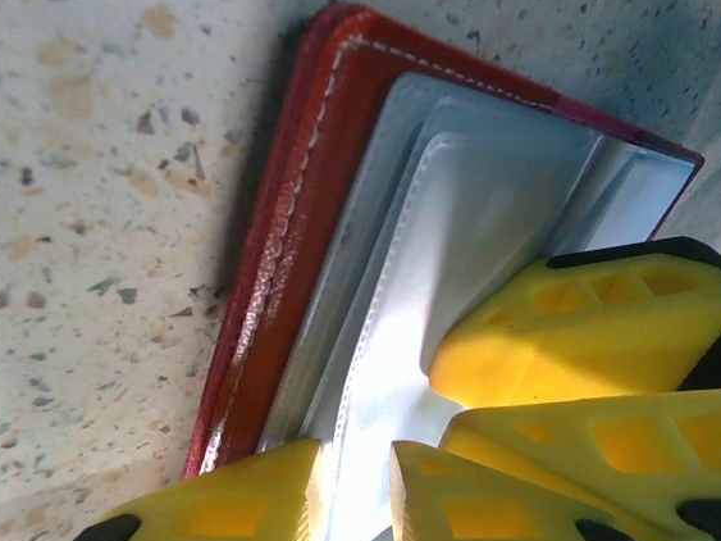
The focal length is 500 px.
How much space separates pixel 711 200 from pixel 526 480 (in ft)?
0.69

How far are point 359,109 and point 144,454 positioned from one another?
63 mm

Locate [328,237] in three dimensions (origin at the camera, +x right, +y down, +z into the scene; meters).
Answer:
(-0.004, -0.004, 0.068)

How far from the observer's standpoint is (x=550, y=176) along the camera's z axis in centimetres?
9.9

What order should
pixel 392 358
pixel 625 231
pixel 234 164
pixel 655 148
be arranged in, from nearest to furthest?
1. pixel 234 164
2. pixel 392 358
3. pixel 655 148
4. pixel 625 231

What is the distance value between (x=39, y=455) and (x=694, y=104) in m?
0.18

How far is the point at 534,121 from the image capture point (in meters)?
0.09

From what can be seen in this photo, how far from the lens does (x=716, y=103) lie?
0.519 ft

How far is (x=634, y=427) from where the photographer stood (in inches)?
3.17

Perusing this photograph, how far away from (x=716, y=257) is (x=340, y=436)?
0.09 metres

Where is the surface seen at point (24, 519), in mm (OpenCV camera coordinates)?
(-49, 36, 69)

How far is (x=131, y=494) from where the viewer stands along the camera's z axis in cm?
8.2

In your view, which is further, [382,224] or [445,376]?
[445,376]

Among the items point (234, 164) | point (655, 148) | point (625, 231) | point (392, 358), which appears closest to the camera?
point (234, 164)

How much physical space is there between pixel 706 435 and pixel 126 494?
95 mm

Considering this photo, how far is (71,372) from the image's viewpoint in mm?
61

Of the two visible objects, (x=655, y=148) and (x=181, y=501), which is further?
(x=655, y=148)

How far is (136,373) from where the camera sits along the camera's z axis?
0.07m

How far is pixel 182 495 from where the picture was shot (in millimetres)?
67

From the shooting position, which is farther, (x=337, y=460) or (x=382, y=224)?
(x=337, y=460)

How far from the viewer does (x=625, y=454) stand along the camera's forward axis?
80 mm

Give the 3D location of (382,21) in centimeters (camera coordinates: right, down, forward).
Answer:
(0.2, -2.7, 5.4)

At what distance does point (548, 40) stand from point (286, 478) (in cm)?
8.3
